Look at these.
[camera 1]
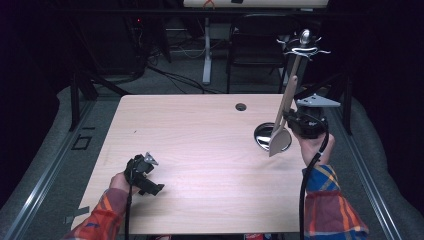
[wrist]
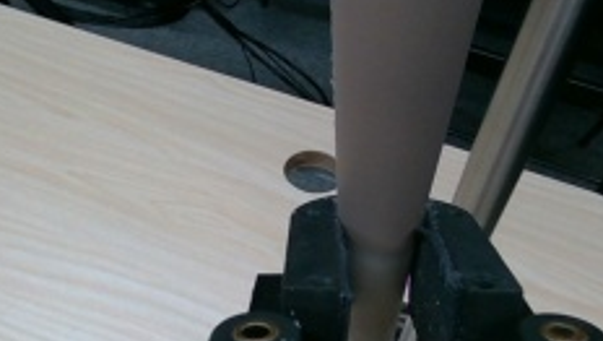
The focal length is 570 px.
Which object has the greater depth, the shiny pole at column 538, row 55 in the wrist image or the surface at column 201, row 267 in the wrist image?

the surface at column 201, row 267 in the wrist image

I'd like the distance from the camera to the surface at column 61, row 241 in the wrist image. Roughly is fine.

41 centimeters

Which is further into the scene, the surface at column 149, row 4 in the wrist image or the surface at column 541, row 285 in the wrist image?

the surface at column 149, row 4 in the wrist image

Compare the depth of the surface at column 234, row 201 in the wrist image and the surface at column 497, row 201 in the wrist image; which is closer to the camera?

the surface at column 497, row 201 in the wrist image

